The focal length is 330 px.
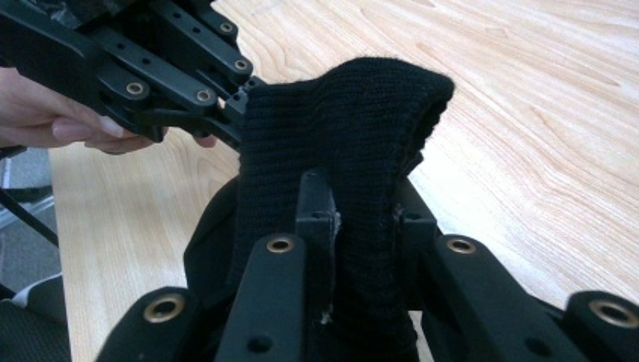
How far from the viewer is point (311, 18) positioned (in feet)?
1.200

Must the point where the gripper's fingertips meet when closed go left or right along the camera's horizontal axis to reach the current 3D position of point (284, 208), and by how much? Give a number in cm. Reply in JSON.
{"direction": "left", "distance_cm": 1.9}

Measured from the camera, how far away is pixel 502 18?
304 millimetres

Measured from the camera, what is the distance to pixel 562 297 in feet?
0.558

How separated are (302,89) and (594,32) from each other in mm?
307

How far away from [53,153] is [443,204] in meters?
0.356

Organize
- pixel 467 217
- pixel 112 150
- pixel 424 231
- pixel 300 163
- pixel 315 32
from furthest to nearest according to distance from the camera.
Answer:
pixel 315 32 > pixel 467 217 > pixel 112 150 > pixel 300 163 > pixel 424 231

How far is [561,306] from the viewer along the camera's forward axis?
168 millimetres

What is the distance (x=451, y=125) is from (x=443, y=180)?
1.96 inches

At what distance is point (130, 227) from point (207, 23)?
0.175 m

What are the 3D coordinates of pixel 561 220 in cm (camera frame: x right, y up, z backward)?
(14.3, -2.4, -19.2)

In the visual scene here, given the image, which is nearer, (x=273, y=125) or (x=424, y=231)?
(x=424, y=231)

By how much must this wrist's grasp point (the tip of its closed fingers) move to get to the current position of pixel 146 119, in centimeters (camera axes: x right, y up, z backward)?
(-7.5, 3.0, -1.3)

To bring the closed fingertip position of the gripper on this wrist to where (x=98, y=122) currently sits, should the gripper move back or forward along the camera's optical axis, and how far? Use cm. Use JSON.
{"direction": "forward", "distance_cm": 3.7}

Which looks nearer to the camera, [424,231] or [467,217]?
[424,231]

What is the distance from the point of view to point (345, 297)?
0.082m

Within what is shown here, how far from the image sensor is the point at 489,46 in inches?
11.30

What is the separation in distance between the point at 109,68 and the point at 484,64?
274mm

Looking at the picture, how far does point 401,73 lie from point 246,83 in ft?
0.260

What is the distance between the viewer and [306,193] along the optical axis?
3.41 inches

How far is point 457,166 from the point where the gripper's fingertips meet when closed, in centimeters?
14.4

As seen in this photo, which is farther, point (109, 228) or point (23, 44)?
point (109, 228)

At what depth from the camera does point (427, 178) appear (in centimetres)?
22.5

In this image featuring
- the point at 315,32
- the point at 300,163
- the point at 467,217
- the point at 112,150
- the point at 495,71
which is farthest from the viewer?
the point at 315,32

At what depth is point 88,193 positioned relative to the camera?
10.85 inches

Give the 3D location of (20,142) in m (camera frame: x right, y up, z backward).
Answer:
(-0.163, 0.021, -0.178)

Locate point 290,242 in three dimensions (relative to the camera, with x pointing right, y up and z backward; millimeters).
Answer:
(-6, -13, -72)
